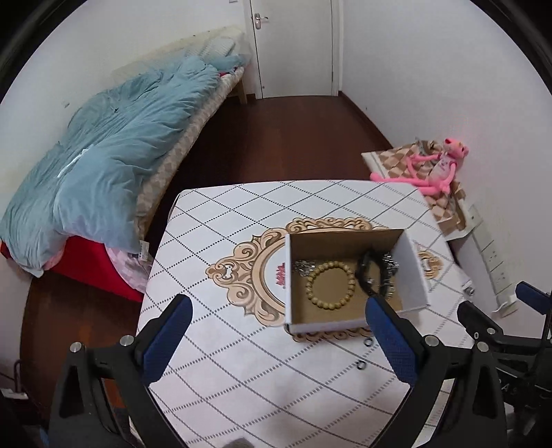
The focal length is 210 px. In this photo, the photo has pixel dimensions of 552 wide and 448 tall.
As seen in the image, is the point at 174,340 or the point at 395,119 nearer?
the point at 174,340

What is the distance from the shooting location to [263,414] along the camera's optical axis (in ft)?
0.65

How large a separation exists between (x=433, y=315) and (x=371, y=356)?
0.414 feet

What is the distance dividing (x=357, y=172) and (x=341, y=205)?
0.89 metres

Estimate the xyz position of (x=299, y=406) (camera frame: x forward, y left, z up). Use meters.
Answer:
(0.204, -0.028, -0.222)

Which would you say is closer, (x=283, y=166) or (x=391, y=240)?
(x=391, y=240)

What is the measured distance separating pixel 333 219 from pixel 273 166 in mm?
927

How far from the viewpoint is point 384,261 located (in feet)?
0.98

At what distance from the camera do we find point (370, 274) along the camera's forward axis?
0.30m

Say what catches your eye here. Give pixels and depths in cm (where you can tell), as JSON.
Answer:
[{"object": "open cardboard box", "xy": [412, 262], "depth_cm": 24.8}, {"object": "blue duvet", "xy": [103, 155], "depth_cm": 35.0}, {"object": "white table", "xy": [242, 345], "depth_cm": 26.2}, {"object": "wooden bead bracelet", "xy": [330, 285]}, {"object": "black bracelet", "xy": [367, 271]}]

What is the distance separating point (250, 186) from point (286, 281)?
0.27 meters

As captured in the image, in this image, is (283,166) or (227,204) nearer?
(227,204)

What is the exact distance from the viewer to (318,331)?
0.838 feet

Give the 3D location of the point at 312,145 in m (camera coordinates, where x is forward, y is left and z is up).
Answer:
(1.342, -0.239, 0.603)

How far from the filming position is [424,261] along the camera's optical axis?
1.012 ft

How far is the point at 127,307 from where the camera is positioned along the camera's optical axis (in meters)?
0.73

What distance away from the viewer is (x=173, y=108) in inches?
23.77

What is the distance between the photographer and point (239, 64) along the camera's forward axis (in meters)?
1.41
